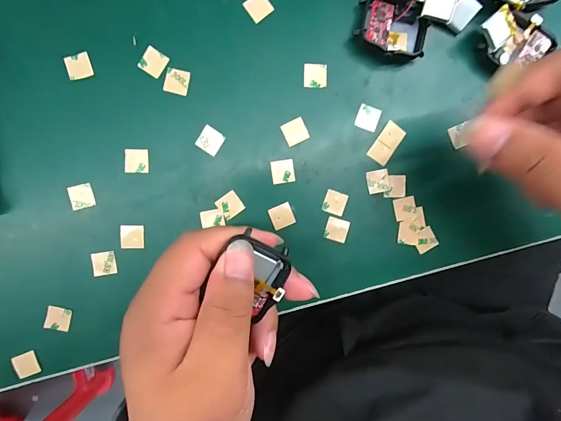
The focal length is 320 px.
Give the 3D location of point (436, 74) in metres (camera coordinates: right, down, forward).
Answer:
(0.107, -0.094, 0.225)

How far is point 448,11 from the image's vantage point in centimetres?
20.3

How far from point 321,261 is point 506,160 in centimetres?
12.0

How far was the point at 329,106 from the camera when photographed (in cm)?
22.0

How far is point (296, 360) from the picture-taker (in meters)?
0.258

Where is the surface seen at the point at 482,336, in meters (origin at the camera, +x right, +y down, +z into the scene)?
(0.174, 0.109, 0.283)

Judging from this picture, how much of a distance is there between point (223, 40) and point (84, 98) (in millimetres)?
98

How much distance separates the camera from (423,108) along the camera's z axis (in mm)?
224

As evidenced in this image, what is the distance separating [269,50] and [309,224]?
0.393ft

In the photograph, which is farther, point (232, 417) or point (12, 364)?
point (12, 364)

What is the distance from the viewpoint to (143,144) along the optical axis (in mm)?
210

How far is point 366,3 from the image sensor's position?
8.26 inches

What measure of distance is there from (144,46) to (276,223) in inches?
5.69

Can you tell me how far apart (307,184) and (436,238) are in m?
0.100

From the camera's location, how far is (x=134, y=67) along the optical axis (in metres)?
0.206

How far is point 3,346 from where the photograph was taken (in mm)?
209

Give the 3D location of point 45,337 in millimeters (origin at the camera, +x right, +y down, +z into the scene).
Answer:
(-157, 85, 210)

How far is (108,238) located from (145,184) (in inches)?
1.71

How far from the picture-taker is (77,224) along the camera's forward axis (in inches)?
8.22
